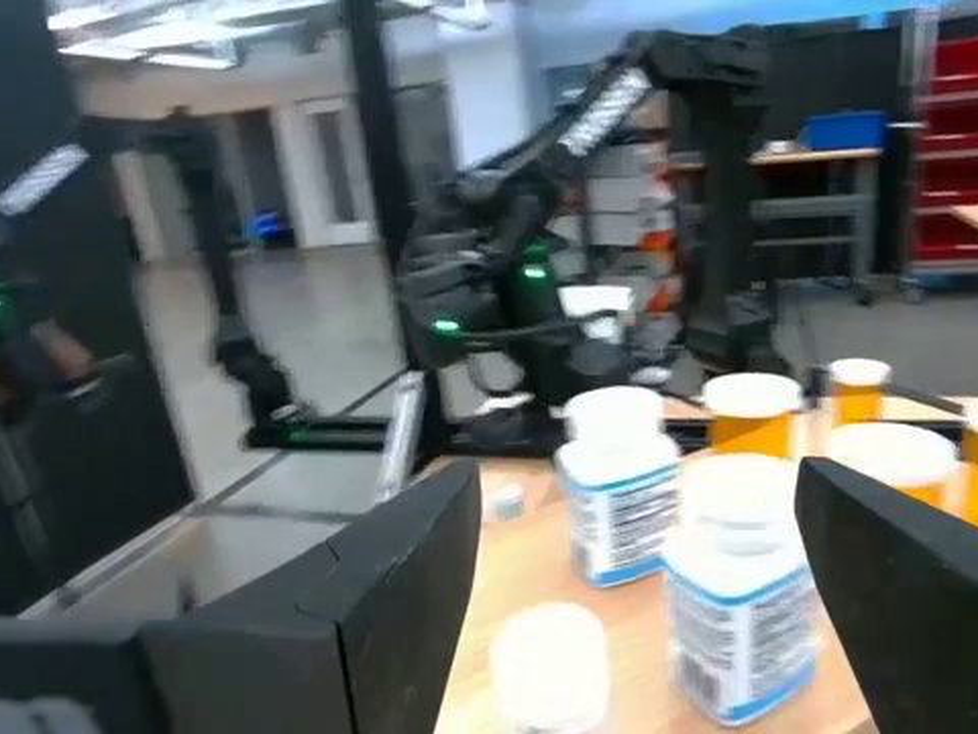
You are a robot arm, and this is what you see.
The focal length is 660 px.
In the left-right direction, how far is the white cap at (x=748, y=394) from the fingers in cm? Number only. Use signs: + is right.
+8
Report fingertip-to-white bottle at (x=618, y=459) range. Answer in cm. Number only.
17
How far forward must the end effector still travel before its fingertips draw level with the white cap at (x=748, y=394) in cm? Number only.
21
